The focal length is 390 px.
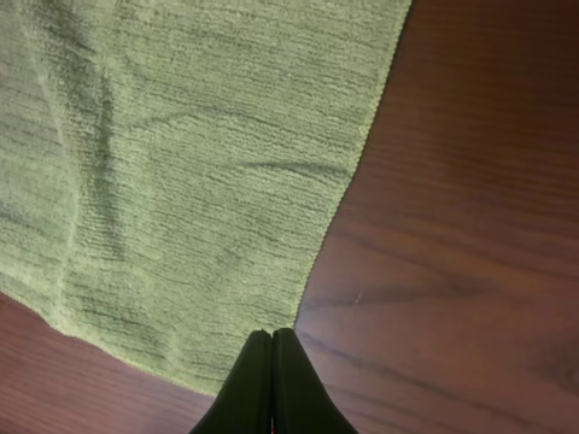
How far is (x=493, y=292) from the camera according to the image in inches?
7.93

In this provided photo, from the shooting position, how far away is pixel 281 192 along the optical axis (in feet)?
0.695

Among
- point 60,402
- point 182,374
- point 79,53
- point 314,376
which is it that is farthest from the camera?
point 60,402

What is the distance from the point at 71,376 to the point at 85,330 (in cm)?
4.0

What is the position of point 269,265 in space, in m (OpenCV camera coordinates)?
(-0.011, 0.027, 0.220)

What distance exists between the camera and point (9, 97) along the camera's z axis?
233 millimetres

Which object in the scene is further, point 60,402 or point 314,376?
point 60,402

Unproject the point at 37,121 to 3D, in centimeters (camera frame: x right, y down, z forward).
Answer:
(-15.6, -6.0, 23.2)

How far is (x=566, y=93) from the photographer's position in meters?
0.181

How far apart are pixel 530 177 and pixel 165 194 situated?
188mm

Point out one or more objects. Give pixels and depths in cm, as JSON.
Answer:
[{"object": "cloth", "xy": [151, 157], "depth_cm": 22.2}]

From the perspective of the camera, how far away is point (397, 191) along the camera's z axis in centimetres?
20.1

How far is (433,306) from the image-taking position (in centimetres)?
20.8

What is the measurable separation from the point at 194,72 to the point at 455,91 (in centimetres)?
13.3

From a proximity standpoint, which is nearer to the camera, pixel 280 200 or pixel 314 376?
pixel 314 376

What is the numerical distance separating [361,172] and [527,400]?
0.145 metres

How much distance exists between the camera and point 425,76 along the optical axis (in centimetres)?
19.0

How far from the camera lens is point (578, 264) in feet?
0.630
